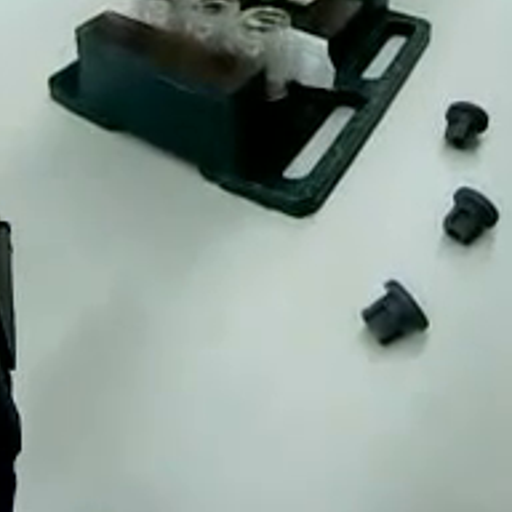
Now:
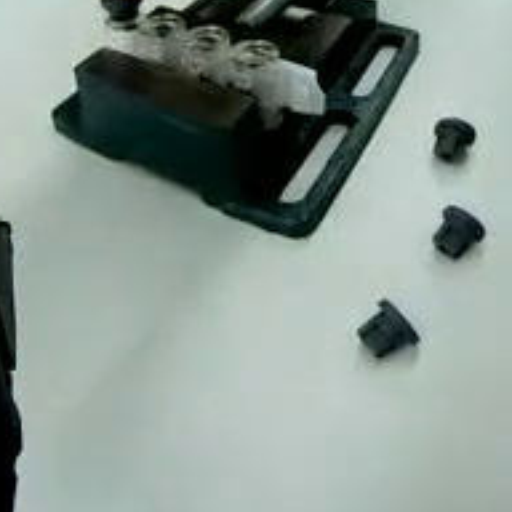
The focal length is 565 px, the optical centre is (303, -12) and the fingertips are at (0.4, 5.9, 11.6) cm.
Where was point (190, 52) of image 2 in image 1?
[197, 15]
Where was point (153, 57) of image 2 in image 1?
[158, 22]
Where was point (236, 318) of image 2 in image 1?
[235, 294]
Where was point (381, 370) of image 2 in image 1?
[386, 356]
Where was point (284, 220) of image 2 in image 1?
[286, 196]
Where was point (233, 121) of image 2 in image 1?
[238, 88]
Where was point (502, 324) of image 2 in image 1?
out of view
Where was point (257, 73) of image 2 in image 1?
[266, 39]
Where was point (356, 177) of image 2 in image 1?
[363, 157]
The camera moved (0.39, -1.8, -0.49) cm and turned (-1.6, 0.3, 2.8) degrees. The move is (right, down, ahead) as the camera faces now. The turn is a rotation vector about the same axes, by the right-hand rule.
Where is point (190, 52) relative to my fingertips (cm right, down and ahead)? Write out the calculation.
In image 1: (197, 15)
Lens distortion: small
Corrected for the turn = (197, 15) rotated by (1.6, -0.3, -2.8) degrees = (195, 4)
Parallax in y = 4 − 52 = -48 px
Pixels from centre = 4 − (-12) = 16 px
Depth = (focal length × move down − pixels from centre × move ahead) / parallax = (565 × (-1.8) − 16 × (-0.49)) / (-48) = (-1017 − (-7.84)) / (-48) = -1009.16 / (-48) = 21.0 cm
Right of the camera = (x − centre x) × depth / focal length = (190 − 303) × 21.0 / 565 = -4.2 cm
Down from the camera = (y − centre y) × depth / focal length = (52 − (-12)) × 21.0 / 565 = 2.4 cm
Offset = (right, down, depth) − fingertips = (-4.2, 2.4, 21.0) − (0.4, 5.9, 11.6) = (-4.6, -3.5, 9.4) cm
Would closing now pinch that exact spot? no
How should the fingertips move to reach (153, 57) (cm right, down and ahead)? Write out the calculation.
In image 1: (158, 22)
Lens distortion: small
Corrected for the turn = (158, 22) rotated by (1.6, -0.3, -2.8) degrees = (157, 13)
Parallax in y = 13 − 57 = -44 px
Pixels from centre = 13 − (-12) = 25 px
Depth = (focal length × move down − pixels from centre × move ahead) / parallax = (565 × (-1.8) − 25 × (-0.49)) / (-44) = (-1017 − (-12.25)) / (-44) = -1004.75 / (-44) = 22.8 cm
Right of the camera ≈ -6.2 cm
Down from the camera ≈ 2.9 cm
Offset = (right, down, depth) − fingertips = (-6.2, 2.9, 22.8) − (0.4, 5.9, 11.6) = (-6.6, -3.0, 11.2) cm
Would closing now pinch that exact spot? no
